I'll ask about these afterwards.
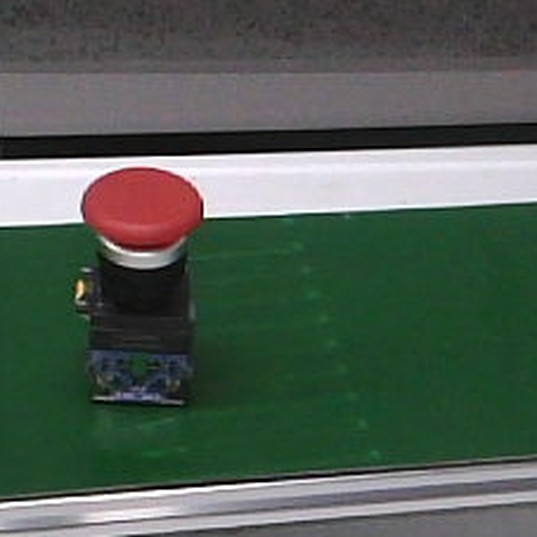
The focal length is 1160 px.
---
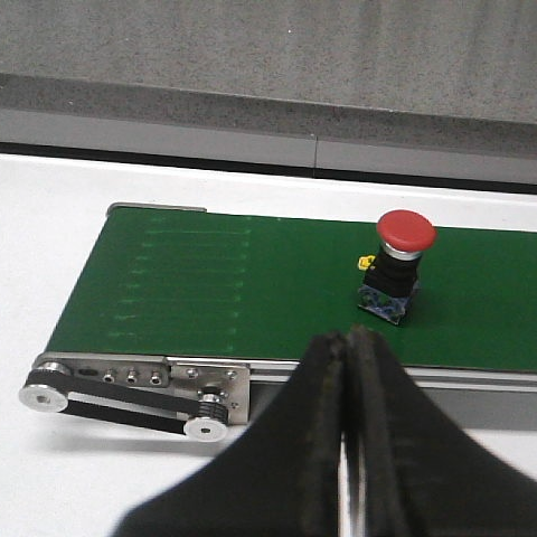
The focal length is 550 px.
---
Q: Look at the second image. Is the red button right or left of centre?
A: Right
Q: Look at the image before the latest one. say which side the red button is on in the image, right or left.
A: Left
